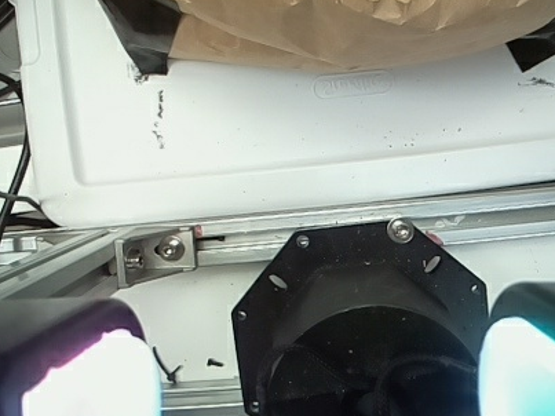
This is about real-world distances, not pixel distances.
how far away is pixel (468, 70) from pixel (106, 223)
Roughly 256 millimeters.
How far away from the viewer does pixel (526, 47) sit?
It's 258 millimeters away.
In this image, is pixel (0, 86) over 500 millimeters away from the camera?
no
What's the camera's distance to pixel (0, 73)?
311 millimeters, roughly.
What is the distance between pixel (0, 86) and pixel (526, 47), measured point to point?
Estimated: 352 millimeters.
